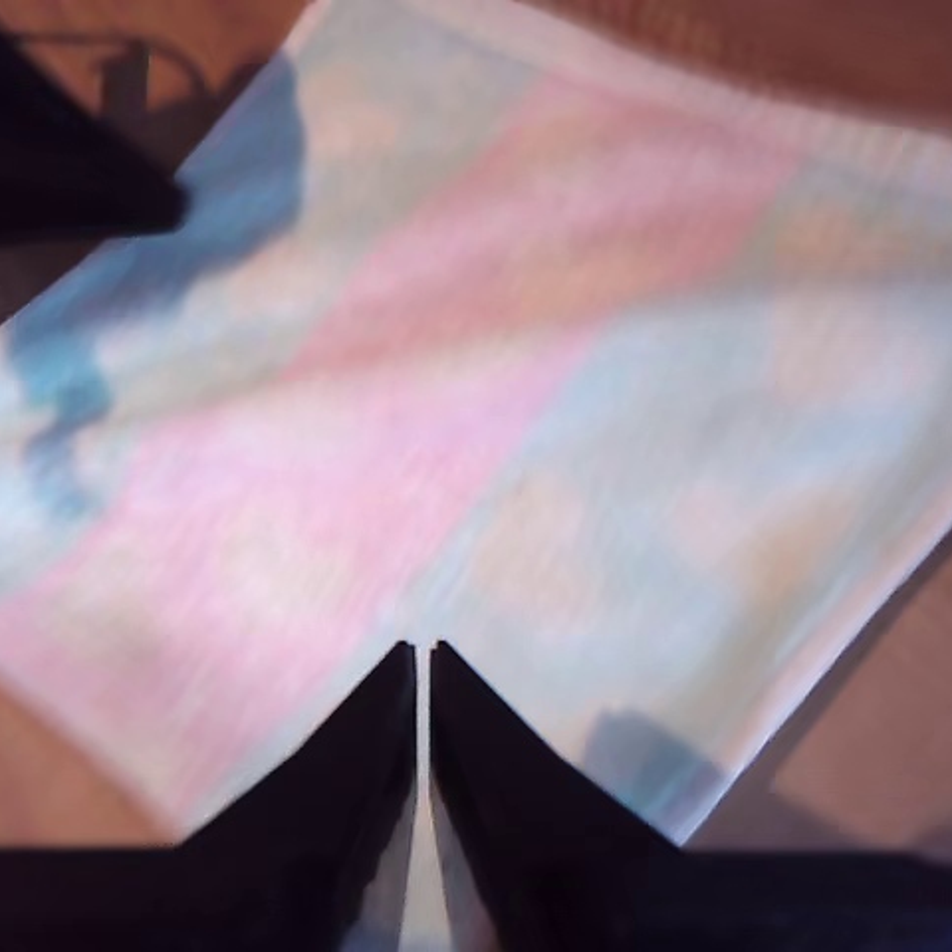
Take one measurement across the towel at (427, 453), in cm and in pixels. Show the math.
Real size ≈ 23.6 cm
Opposite edges: (135, 792), (739, 92)
Apparent size = √((739 - 135)² + (792 - 92)²) = 925 px
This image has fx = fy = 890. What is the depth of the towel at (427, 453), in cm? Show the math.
Depth = focal length · real size / apparent size = 890 · 23.6 / 925 = 22.7 cm
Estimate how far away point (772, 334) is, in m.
0.213
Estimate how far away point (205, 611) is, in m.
0.226
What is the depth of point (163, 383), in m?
0.254
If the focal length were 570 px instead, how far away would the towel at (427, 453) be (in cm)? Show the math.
Depth = focal length · real size / apparent size = 570 · 23.6 / 925 = 14.5 cm
